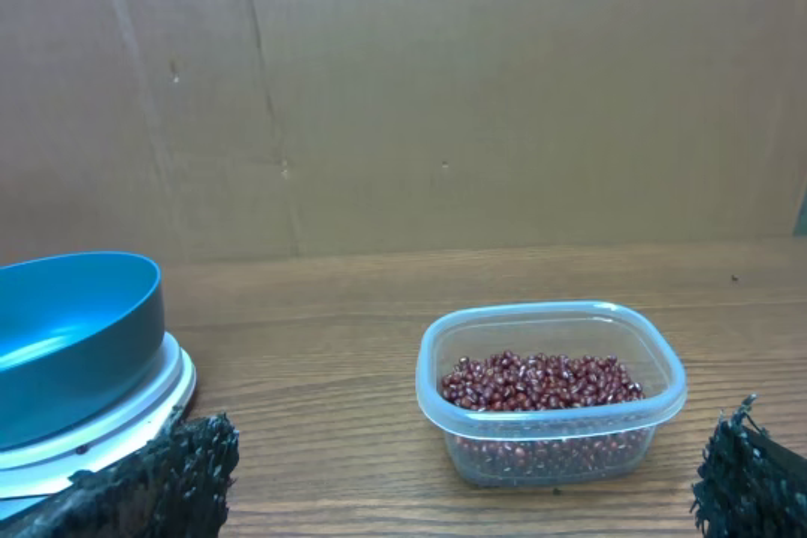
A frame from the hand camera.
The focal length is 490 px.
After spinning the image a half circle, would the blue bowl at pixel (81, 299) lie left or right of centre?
Right.

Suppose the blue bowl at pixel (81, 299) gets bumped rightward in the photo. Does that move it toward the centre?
Yes.

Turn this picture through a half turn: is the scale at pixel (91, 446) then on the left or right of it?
Right.

